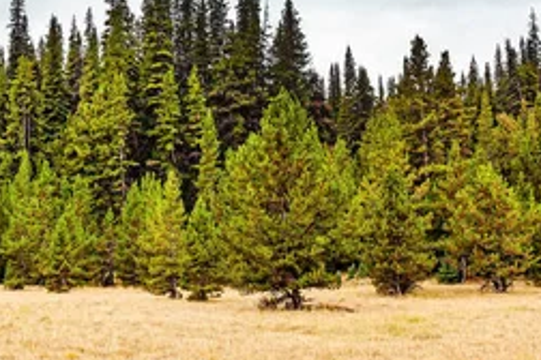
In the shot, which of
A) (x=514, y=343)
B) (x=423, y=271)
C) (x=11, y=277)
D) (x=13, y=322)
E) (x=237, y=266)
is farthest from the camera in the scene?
(x=11, y=277)

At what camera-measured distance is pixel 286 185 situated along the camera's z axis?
30.8 meters

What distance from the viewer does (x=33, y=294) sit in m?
40.9

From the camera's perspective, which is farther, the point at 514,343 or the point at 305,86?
the point at 305,86

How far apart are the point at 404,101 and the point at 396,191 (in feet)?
81.6

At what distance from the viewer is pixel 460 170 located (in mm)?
47289

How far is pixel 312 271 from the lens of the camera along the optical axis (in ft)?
101

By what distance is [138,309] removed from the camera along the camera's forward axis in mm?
30732

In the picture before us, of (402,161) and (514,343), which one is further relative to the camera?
(402,161)

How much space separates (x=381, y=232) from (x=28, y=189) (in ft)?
84.4

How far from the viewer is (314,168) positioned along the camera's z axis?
3105 cm

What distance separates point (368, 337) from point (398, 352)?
3.51 m

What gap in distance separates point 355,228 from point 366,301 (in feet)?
25.4

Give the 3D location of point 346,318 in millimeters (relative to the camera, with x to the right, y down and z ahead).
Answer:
(2680, 5042, 27190)

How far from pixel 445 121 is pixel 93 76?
3194cm

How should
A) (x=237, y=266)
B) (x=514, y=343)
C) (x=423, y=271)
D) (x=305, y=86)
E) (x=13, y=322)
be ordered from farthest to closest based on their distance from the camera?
(x=305, y=86)
(x=423, y=271)
(x=237, y=266)
(x=13, y=322)
(x=514, y=343)

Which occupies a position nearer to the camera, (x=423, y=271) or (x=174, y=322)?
(x=174, y=322)

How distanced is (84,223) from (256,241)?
22.4 meters

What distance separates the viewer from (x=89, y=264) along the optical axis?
151ft

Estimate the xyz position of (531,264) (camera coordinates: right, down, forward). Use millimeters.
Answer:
(15786, 4989, 46402)

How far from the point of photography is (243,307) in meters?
32.9

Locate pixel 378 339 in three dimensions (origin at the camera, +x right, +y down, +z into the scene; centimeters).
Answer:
(300, 453, 2134)

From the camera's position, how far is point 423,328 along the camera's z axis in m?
23.8
